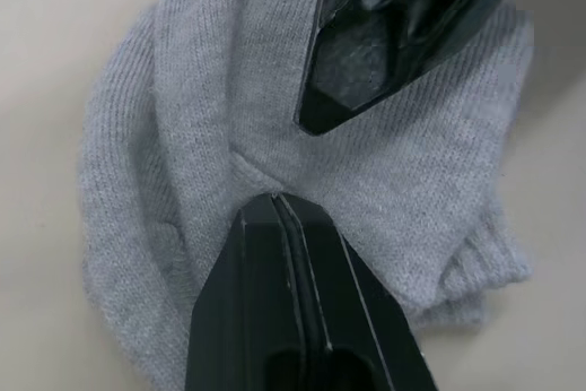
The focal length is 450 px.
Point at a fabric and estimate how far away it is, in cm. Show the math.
Pixel: (193, 133)
Edges: (80, 179), (493, 184)
Size in the image = √((493 − 80)² + (184 − 179)²) = 413 px
Physical size ≈ 7.9 cm
Depth = focal length × physical size ÷ size in the image = 450 × 7.9 ÷ 413 = 8.6 cm
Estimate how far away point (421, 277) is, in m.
0.084
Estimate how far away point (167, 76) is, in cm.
9.3
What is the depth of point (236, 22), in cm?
9.6
